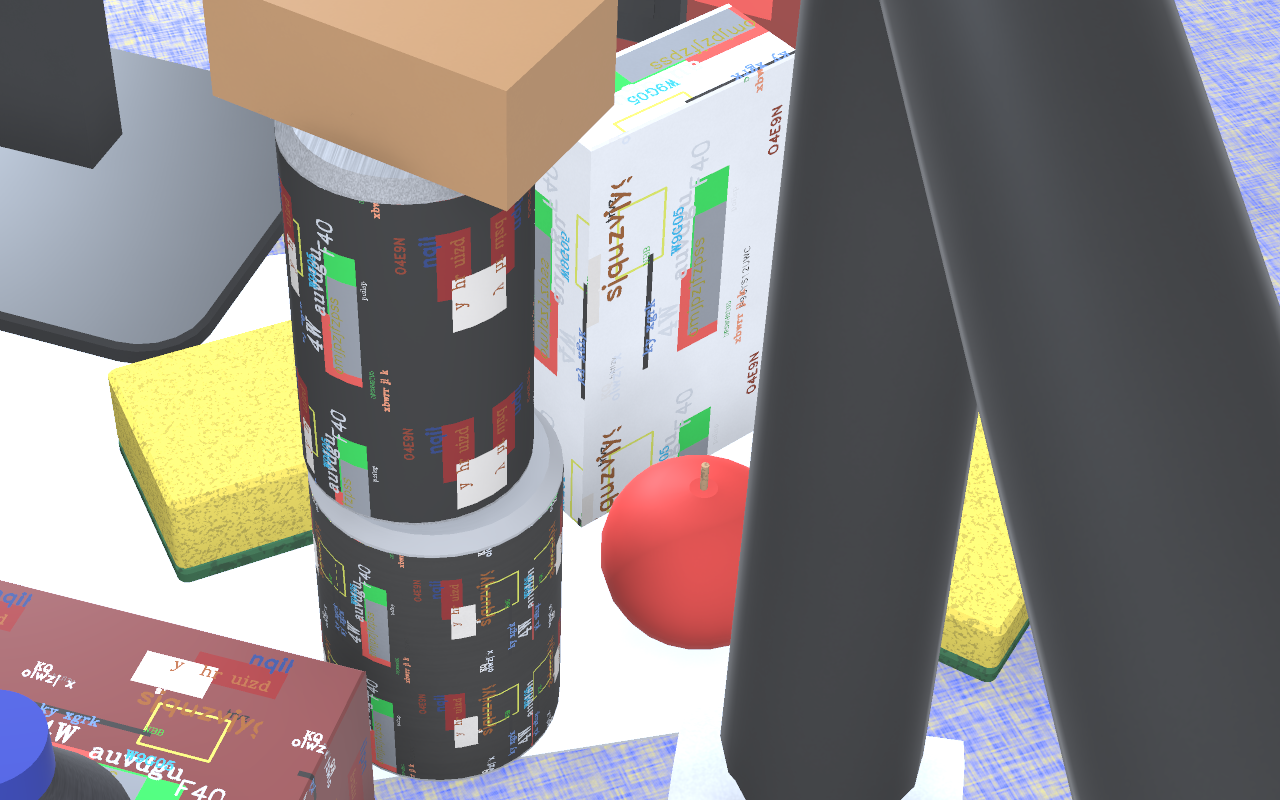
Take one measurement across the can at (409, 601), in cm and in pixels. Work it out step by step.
Real size: about 7.2 cm
Edges: (319, 609), (561, 588)
Apparent size = sqrt((561 - 319)^2 + (609 - 588)^2) = 243 px
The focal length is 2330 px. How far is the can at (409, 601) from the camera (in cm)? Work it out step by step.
Distance = focal length * real size / apparent size = 2330 * 7.2 / 243 = 69.0 cm
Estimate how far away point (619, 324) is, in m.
0.751
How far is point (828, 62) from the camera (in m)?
0.424
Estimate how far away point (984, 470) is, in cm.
79.5
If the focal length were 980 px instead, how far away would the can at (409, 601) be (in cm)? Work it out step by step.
Distance = focal length * real size / apparent size = 980 * 7.2 / 243 = 29.0 cm
